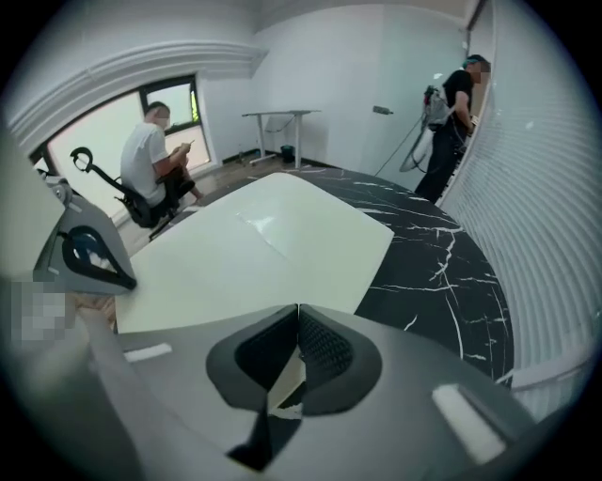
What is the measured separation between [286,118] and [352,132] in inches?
46.59

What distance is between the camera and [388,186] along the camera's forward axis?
389 mm

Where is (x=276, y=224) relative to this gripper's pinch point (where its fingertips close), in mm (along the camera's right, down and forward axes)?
(-27, -72, 98)

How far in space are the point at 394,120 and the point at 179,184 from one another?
2.182 meters

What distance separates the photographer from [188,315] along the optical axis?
0.129 meters

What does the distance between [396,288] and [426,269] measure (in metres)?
0.083

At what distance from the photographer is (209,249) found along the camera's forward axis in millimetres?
172

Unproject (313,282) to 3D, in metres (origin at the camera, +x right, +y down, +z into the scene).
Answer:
(0.016, 0.050, 0.154)

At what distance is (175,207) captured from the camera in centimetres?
90.9

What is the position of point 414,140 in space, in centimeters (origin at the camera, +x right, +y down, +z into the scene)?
(122.1, -103.2, 109.9)

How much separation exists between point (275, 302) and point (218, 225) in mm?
140

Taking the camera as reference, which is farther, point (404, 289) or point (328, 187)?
point (328, 187)

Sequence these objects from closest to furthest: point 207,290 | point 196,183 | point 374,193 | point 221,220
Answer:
1. point 207,290
2. point 221,220
3. point 374,193
4. point 196,183

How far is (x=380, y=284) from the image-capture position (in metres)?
0.181

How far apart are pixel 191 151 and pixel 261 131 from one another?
4.493 feet

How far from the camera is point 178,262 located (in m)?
0.157

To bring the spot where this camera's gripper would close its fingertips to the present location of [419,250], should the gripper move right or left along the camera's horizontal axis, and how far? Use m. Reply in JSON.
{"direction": "right", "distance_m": 0.233}

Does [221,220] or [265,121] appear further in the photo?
[265,121]

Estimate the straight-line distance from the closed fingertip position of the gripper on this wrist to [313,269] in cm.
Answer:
6.3

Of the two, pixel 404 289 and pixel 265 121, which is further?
pixel 265 121

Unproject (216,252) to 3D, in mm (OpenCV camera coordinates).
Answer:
(-107, 19, 170)

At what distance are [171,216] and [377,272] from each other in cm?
163.5

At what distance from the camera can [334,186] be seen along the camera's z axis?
373 mm

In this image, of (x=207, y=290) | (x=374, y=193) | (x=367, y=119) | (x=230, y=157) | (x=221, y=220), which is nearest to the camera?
(x=207, y=290)

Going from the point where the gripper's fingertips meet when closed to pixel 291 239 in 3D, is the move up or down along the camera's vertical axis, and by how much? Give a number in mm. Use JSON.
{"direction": "up", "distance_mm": 51}

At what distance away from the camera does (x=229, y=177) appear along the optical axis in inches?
80.26

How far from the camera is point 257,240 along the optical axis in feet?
0.607
